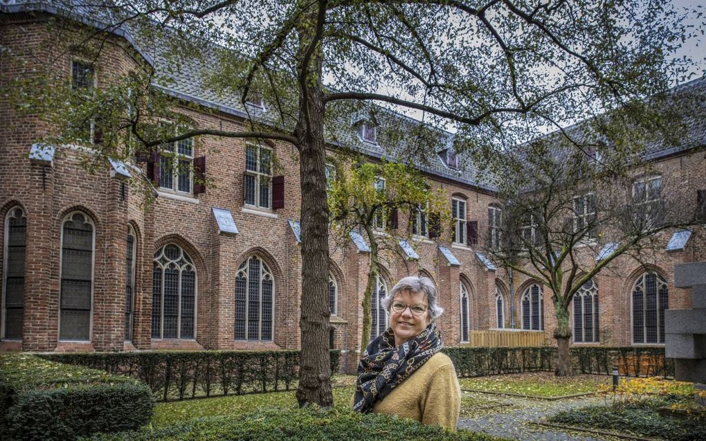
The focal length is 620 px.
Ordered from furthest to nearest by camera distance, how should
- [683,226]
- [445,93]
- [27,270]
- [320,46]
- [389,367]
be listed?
[683,226], [27,270], [445,93], [320,46], [389,367]

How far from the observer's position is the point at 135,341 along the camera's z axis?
16.4m

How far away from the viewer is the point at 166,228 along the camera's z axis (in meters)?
18.2

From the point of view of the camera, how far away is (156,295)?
18109 millimetres

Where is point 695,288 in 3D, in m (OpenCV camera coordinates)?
(4.37, 0.87, 7.93)

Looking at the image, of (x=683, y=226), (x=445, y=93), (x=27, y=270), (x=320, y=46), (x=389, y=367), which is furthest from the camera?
(x=683, y=226)

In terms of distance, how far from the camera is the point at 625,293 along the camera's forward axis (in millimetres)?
25734

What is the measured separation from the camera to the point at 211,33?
877 centimetres

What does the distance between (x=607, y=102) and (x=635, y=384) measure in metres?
5.26

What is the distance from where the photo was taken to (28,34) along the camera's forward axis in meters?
14.5

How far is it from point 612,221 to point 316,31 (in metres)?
16.1

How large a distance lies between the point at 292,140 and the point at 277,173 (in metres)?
13.2

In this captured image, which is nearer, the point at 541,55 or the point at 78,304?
the point at 541,55

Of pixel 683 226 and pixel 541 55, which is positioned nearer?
pixel 541 55

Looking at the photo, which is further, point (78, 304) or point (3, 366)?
point (78, 304)

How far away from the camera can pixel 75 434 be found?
6.63 m

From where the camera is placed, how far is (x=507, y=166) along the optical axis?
1048cm

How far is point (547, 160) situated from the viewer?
996cm

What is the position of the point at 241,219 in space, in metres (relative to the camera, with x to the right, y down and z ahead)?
(-3.64, -0.05, 20.20)

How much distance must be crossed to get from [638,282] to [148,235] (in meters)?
19.3

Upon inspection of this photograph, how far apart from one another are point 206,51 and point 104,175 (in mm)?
6910

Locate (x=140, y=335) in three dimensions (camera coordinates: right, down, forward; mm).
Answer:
(-5650, 3060, 16547)

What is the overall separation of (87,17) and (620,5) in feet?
23.2
